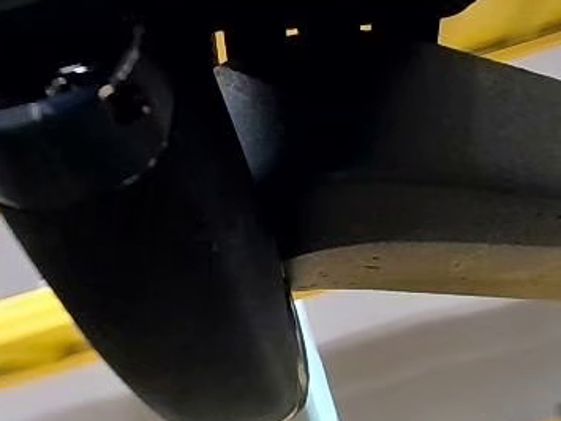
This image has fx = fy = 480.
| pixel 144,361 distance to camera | 8.9 cm |
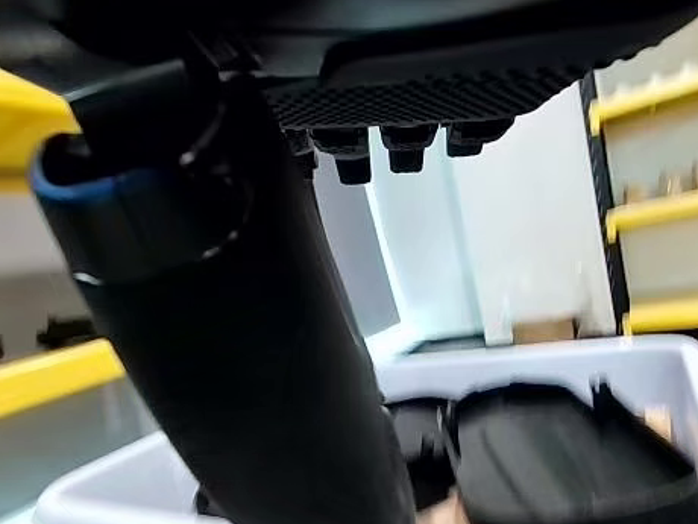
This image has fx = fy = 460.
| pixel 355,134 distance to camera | 11.7 cm |
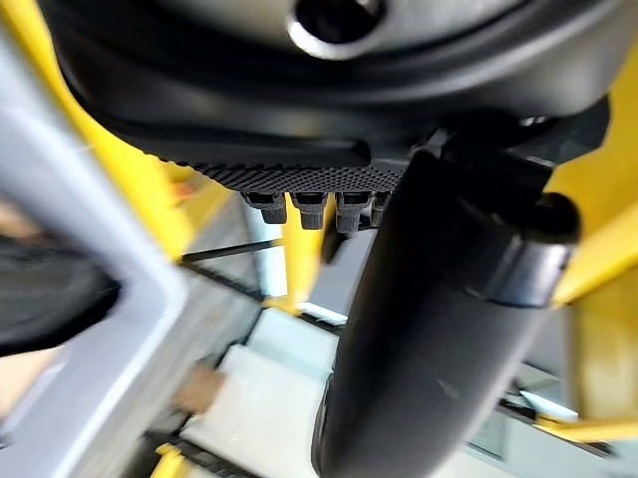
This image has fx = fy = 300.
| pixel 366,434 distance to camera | 6.8 cm |
